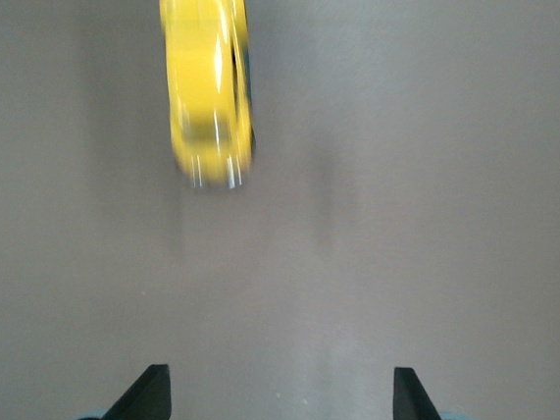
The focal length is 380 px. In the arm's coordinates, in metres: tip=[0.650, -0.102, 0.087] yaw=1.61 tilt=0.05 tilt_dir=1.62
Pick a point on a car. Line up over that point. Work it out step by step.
Car: at (206, 34)
Where the gripper would land: (286, 313)
Offset right in the picture ~ -0.032 m
Offset up in the picture ~ 0.146 m
Picture right, in the arm's axes = (cos(yaw), sin(yaw)) = (cos(1.61), sin(1.61)) = (-0.039, 0.999)
Picture up, in the arm's axes = (-sin(yaw), cos(yaw)) = (-0.999, -0.039)
Move = offset right * picture right + offset up * picture up = -0.032 * (-0.039, 0.999) + 0.146 * (-0.999, -0.039) = (-0.145, -0.038) m
Goal = tip + move = (0.650, -0.102) + (-0.145, -0.038) = (0.505, -0.140) m
Distance to move = sqrt((-0.145)**2 + (-0.038)**2) = 0.150 m
Lined up already (within 0.02 m)? 0.150 >= 0.02, so no
